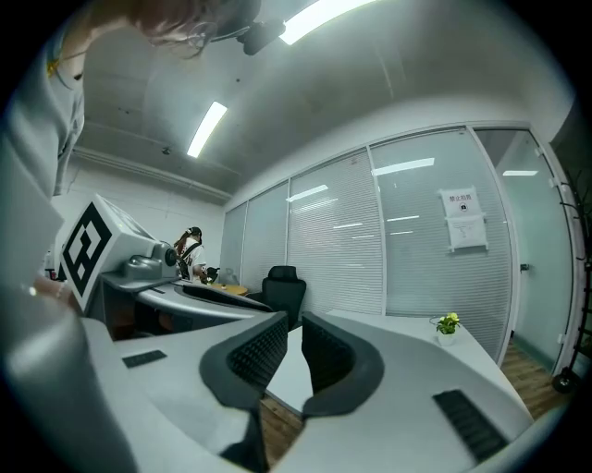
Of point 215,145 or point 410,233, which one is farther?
point 215,145

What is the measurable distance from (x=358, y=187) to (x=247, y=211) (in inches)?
74.87

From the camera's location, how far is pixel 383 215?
3.471ft

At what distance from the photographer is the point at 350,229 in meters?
1.222

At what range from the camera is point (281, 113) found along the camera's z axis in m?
1.878

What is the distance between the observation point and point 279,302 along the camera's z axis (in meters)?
1.354

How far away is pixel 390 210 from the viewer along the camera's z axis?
3.360 feet

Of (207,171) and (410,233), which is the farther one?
(207,171)

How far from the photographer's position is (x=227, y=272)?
8.505 ft

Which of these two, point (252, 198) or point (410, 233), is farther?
point (252, 198)

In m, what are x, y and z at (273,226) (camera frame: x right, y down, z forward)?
(-0.321, -0.181, 1.891)

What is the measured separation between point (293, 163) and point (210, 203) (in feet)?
7.617

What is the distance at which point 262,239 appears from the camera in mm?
2009

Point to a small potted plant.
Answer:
(449, 323)

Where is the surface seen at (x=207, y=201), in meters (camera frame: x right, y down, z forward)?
(-2.116, -0.909, 2.939)

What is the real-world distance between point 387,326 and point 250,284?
6.063ft

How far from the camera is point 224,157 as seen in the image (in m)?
2.727

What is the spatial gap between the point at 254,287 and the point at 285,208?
122.2 cm
